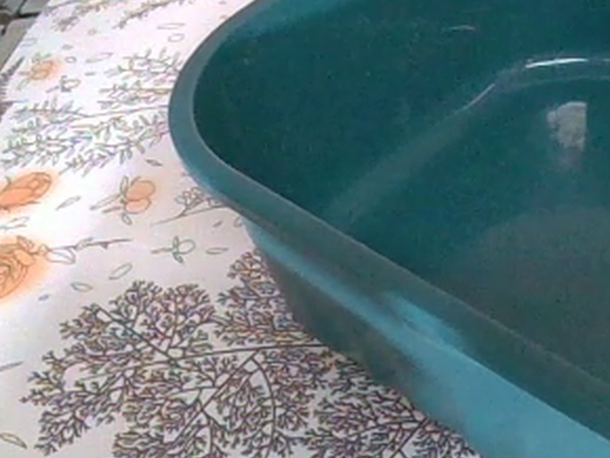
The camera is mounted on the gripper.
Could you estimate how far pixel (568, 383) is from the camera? 108 mm
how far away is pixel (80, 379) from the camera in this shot 222 mm
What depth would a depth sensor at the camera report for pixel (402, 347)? 153 mm
